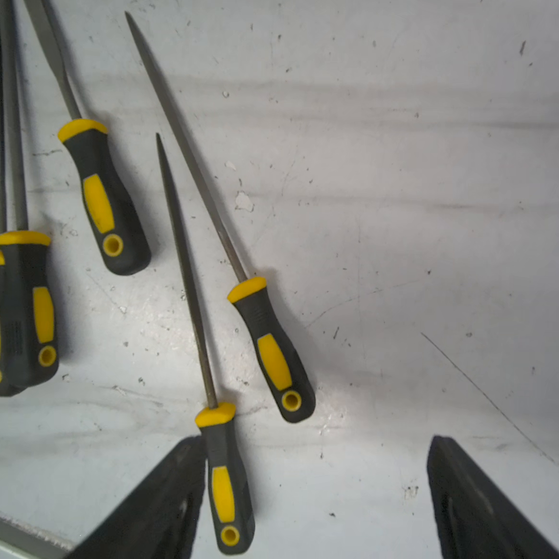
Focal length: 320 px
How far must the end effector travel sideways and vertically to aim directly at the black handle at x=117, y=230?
Left: 0.083 meters / up: 0.044 meters.
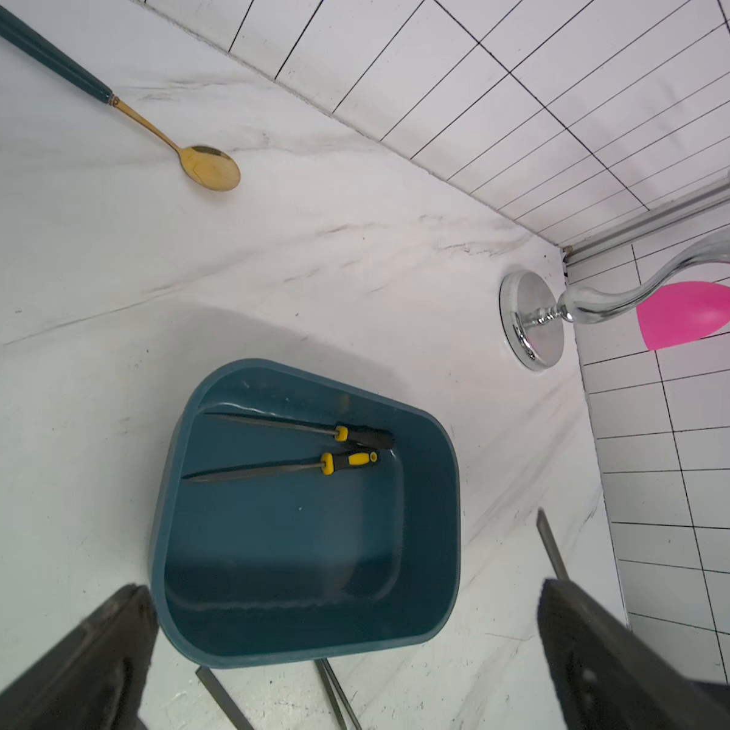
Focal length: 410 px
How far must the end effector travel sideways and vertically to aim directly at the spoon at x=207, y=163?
Left: 0.106 meters / up: 0.076 meters.
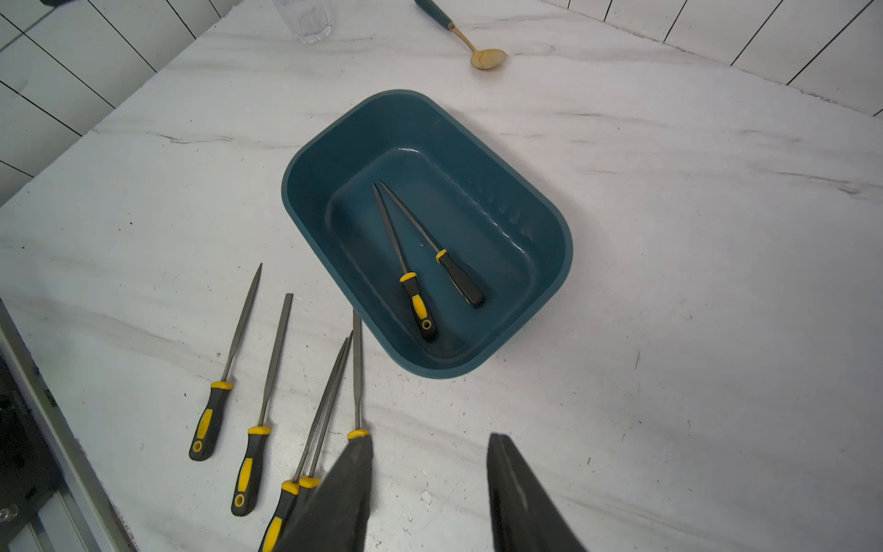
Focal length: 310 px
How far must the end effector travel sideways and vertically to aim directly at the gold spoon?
Right: 0.064 meters / up: 0.143 meters.
